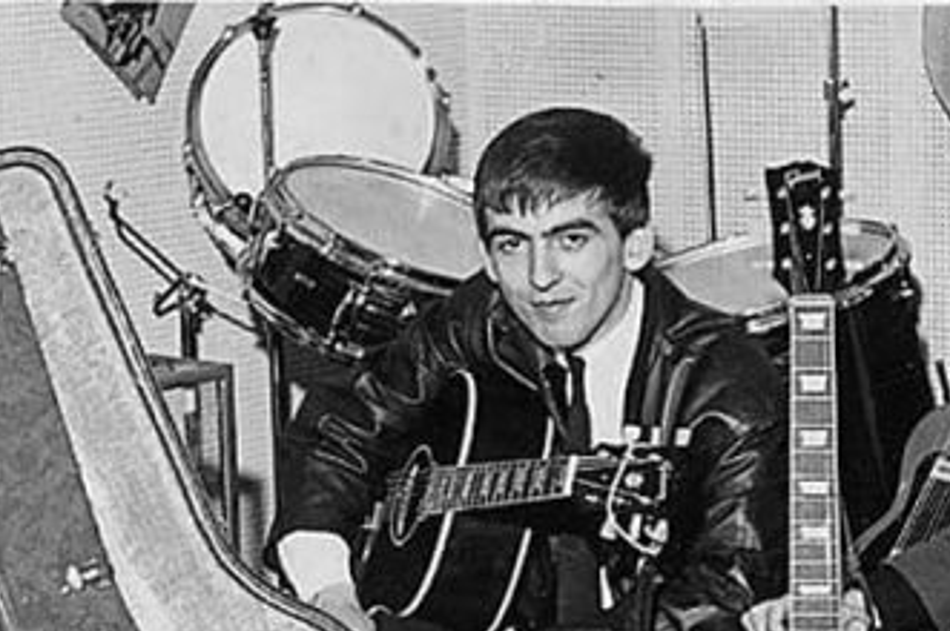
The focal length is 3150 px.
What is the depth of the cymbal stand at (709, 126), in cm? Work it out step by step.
Edge pixels: (700, 11), (713, 242)
True span ≈ 35.6 cm
Span in pixels = √((713 − 700)² + (242 − 11)²) = 231 px
Distance from the camera = focal length × true span / span in pixels = 3150 × 35.6 / 231 = 485.5 cm
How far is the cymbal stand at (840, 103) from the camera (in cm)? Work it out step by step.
Edge pixels: (839, 7), (838, 179)
True span ≈ 25.5 cm
Span in pixels = √((839 − 838)² + (179 − 7)²) = 172 px
Distance from the camera = focal length × true span / span in pixels = 3150 × 25.5 / 172 = 467.0 cm
